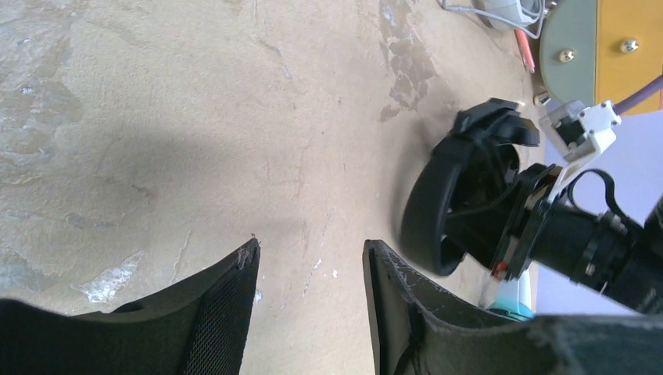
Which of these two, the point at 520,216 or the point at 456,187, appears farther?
the point at 456,187

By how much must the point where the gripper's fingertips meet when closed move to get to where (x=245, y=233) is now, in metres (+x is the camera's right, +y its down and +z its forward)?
(-0.049, 0.002, 0.063)

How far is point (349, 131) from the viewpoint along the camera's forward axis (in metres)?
0.275

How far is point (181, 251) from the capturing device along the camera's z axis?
183 millimetres

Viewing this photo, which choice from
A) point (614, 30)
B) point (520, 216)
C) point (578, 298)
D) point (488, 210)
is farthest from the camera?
point (578, 298)

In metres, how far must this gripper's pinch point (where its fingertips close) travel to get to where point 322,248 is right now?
0.112

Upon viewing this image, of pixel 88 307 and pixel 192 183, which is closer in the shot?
pixel 88 307

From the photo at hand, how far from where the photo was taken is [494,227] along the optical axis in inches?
12.13

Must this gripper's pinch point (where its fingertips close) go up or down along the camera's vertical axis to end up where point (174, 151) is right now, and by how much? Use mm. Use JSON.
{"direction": "up", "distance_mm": 46}

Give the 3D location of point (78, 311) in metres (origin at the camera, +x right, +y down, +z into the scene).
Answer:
(-0.117, 0.055, 0.151)

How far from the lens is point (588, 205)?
69.0cm

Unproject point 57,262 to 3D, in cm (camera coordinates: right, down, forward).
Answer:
(-12.2, 3.1, 14.5)

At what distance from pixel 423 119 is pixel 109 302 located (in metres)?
0.309

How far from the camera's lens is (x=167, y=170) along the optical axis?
176mm

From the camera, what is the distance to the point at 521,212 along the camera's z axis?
27.5 cm

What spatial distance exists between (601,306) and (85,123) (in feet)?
2.851

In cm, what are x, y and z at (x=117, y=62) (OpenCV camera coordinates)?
(-10.4, -6.1, 15.8)

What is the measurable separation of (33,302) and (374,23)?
0.294m

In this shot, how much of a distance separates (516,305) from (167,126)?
1.546ft

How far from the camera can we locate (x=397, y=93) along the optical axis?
1.053ft

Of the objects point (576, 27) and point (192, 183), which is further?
point (576, 27)

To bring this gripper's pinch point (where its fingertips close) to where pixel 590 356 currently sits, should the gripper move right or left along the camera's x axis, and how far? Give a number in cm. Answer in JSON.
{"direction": "right", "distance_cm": 3.3}

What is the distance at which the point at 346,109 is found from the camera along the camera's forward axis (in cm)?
27.2

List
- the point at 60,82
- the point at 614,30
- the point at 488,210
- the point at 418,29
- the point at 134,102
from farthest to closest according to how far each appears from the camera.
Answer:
the point at 614,30, the point at 418,29, the point at 488,210, the point at 134,102, the point at 60,82

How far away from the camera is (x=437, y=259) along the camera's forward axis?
1.032 ft

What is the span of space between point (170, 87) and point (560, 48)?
2.074 ft

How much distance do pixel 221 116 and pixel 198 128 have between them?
16mm
